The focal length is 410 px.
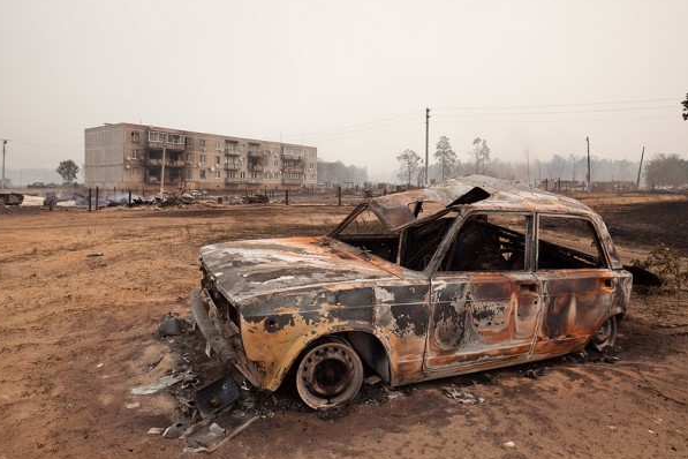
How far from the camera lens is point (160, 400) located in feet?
10.8

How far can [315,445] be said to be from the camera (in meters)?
2.74

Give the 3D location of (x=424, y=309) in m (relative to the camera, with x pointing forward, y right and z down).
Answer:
(3.26, 0.63, 0.63)

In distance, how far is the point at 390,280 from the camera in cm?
319

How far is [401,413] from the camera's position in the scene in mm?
3162

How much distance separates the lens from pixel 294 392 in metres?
3.33

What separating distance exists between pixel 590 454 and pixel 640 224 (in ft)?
59.4

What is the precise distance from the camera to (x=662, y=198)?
36.1 meters

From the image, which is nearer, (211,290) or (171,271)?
(211,290)

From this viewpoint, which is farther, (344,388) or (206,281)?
(206,281)

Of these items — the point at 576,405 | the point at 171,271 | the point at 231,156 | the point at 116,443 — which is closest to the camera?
the point at 116,443

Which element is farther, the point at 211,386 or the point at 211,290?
the point at 211,290

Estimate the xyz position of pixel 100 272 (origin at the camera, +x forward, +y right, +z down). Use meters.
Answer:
(7.65, -4.59, 0.81)

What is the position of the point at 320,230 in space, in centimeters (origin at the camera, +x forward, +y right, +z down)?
(1464, -83, 2)

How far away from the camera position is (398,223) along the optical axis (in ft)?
13.0

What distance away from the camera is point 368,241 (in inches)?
202

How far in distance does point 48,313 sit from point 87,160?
212ft

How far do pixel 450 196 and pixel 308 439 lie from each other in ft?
8.31

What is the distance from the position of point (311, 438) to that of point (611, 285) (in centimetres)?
334

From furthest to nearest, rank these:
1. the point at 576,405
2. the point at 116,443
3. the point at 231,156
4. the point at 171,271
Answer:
the point at 231,156 → the point at 171,271 → the point at 576,405 → the point at 116,443

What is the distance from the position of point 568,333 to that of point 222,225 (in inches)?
538

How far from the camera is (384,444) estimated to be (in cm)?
279

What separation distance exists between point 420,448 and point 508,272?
5.66 feet
